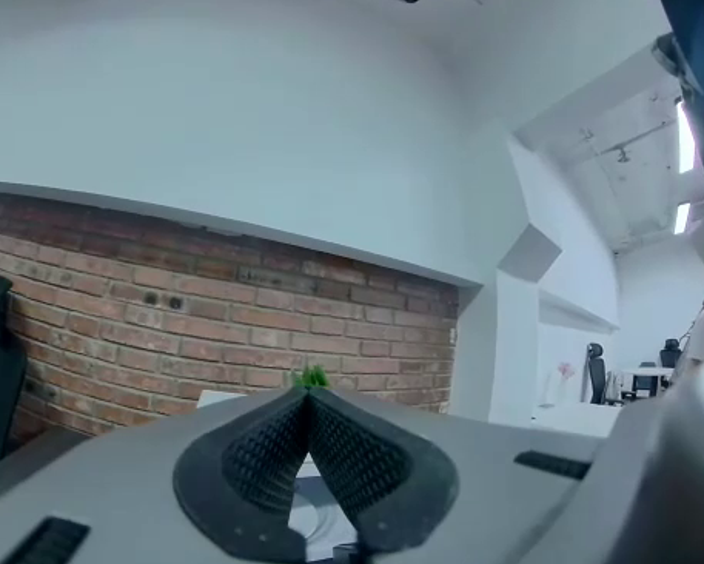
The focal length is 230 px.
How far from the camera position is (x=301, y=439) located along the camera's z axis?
96mm

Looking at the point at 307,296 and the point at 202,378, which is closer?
the point at 202,378

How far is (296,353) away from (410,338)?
43.9 cm

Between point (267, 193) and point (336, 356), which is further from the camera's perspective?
point (336, 356)

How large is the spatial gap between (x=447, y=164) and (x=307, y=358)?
97.9 centimetres

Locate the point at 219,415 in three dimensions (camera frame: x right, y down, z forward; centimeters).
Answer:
(-4.8, 5.2, 7.2)

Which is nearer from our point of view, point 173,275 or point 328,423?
point 328,423

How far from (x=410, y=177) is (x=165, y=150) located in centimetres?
79.5

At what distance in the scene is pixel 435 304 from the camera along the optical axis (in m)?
0.96

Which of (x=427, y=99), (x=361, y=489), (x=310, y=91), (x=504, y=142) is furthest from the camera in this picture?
(x=427, y=99)

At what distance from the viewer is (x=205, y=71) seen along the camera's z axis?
504 mm

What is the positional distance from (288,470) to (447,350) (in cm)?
100.0

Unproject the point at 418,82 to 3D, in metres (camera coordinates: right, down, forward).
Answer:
(0.401, -1.063, 1.024)

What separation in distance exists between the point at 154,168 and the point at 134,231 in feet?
0.66

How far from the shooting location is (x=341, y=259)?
779 millimetres

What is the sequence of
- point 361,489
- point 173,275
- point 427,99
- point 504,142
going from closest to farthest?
1. point 361,489
2. point 173,275
3. point 504,142
4. point 427,99

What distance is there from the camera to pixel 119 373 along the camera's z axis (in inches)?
16.14

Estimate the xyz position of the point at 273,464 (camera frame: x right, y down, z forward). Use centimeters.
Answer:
(-2.8, 7.4, 7.5)

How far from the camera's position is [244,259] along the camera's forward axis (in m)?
0.63

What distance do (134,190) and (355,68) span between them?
3.309ft

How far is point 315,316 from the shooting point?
2.325ft

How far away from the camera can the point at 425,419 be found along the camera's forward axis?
0.261ft

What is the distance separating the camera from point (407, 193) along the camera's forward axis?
0.79 m
